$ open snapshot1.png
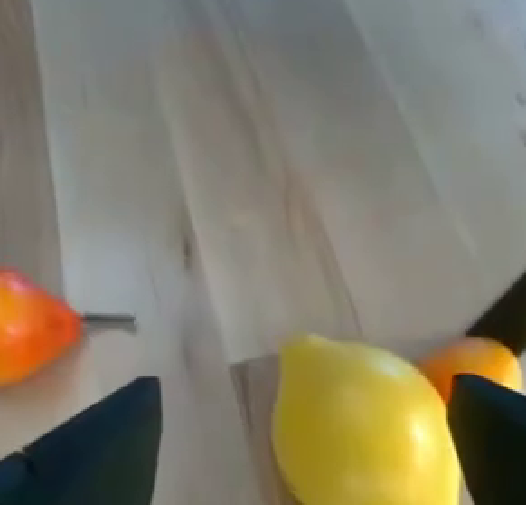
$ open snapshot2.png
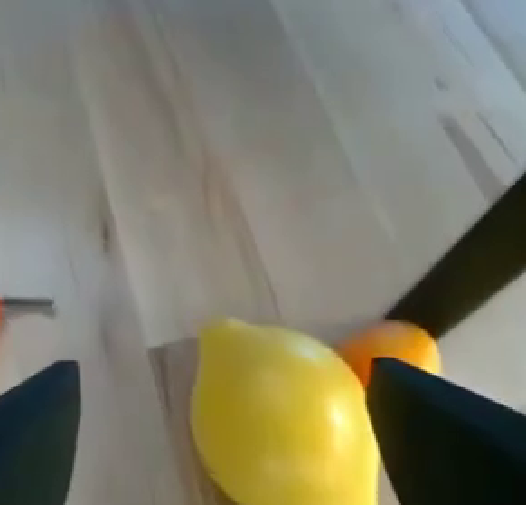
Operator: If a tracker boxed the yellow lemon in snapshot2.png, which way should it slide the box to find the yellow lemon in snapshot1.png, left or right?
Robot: Right
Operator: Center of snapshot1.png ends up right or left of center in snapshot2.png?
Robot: Left
